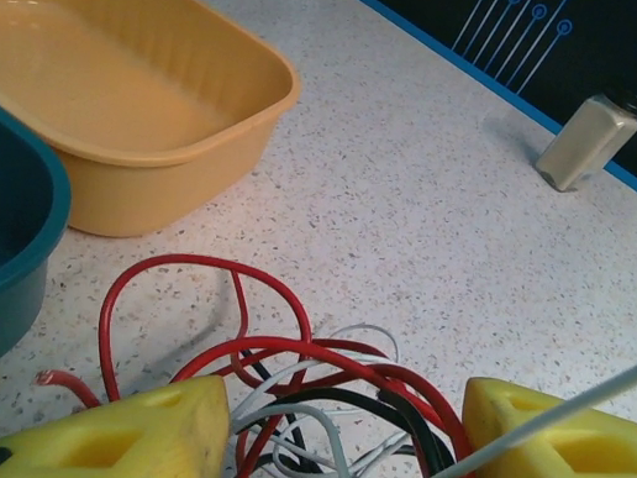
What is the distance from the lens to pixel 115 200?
0.213 m

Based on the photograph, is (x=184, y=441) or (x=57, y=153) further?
(x=57, y=153)

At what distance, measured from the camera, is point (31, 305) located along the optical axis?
179mm

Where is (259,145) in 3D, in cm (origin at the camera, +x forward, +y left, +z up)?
(28.1, 3.4, 5.5)

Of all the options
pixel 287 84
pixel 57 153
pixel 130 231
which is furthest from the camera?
pixel 287 84

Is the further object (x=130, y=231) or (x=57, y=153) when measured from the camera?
(x=130, y=231)

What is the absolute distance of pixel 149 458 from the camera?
64 millimetres

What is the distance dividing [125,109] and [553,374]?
314mm

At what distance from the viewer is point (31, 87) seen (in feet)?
0.957

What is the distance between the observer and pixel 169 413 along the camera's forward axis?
0.249 feet

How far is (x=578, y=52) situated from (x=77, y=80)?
549mm

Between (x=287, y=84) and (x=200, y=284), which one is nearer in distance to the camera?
(x=200, y=284)

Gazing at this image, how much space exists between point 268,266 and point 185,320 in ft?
0.190

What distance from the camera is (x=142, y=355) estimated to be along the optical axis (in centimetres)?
21.0

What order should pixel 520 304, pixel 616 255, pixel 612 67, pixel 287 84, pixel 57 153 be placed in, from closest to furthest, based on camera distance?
1. pixel 57 153
2. pixel 287 84
3. pixel 520 304
4. pixel 616 255
5. pixel 612 67

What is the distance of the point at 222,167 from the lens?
25.0 cm

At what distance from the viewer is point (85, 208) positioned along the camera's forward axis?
21.8cm

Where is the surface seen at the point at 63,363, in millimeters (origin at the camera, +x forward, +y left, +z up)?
(196, 102, -50)

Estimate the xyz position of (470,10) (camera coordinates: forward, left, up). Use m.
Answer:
(0.620, -0.203, 0.303)

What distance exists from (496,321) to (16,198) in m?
0.264

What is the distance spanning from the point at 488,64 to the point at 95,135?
53.3cm

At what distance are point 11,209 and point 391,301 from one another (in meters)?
0.194

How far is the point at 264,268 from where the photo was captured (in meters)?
0.266
